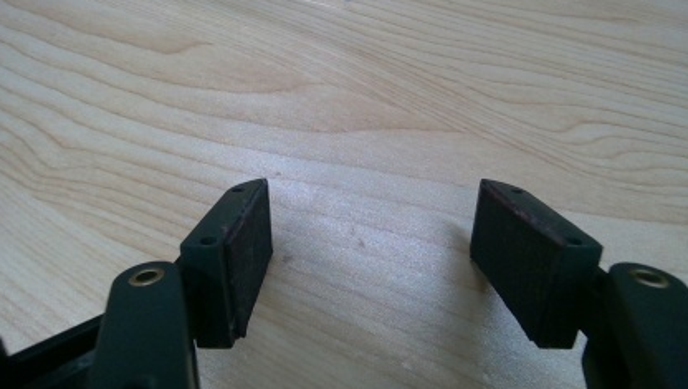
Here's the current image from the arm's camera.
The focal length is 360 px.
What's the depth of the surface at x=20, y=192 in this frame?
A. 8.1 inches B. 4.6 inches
B

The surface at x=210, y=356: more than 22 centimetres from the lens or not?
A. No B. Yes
A

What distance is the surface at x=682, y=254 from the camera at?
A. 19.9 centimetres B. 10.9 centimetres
B

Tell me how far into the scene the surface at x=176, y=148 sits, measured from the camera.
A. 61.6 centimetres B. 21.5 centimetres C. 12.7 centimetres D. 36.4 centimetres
C

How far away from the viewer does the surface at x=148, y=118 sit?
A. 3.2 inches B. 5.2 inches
B

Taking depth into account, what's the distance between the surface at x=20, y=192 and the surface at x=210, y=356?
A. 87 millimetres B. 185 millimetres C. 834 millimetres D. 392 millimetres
A

